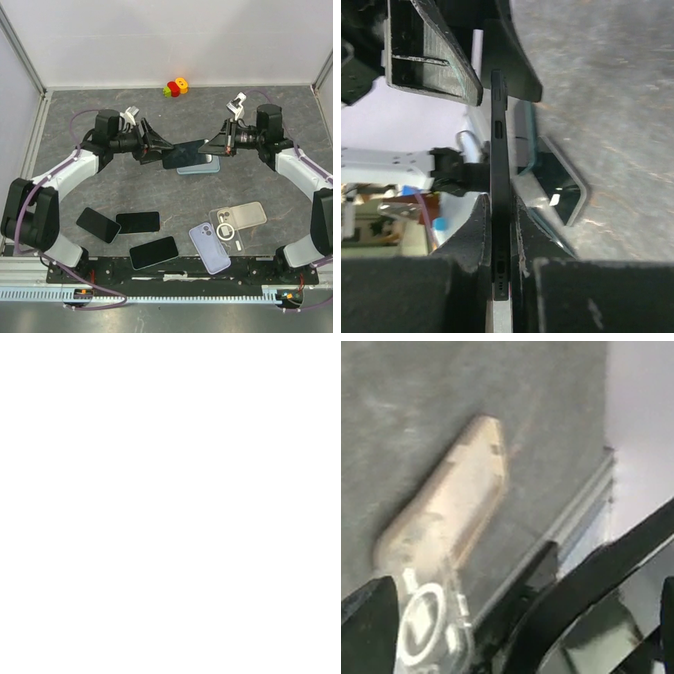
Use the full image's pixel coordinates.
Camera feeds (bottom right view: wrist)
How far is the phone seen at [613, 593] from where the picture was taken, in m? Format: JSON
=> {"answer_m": 0.141}
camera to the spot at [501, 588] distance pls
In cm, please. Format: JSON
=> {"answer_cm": 60.3}
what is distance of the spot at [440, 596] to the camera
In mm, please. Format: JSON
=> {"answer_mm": 462}
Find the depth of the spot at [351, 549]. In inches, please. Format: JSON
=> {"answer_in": 15.1}
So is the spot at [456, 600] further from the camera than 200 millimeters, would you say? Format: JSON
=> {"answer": true}
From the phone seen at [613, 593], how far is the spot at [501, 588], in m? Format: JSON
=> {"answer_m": 0.466}
